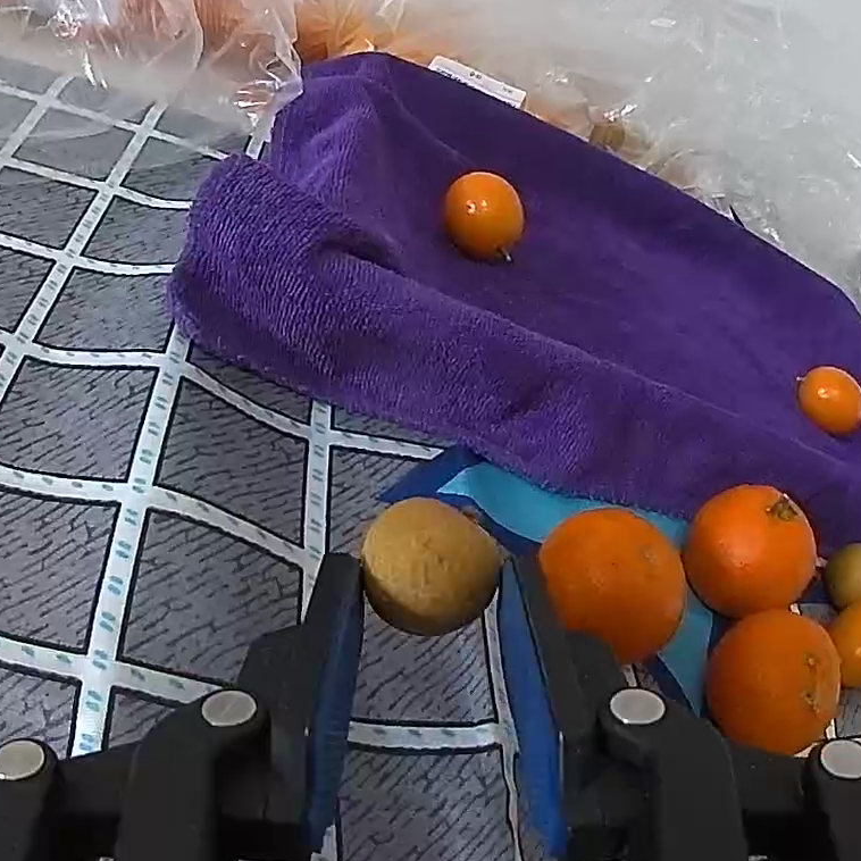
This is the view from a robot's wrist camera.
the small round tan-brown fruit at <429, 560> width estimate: 0.9 in
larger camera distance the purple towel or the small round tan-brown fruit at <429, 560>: The purple towel
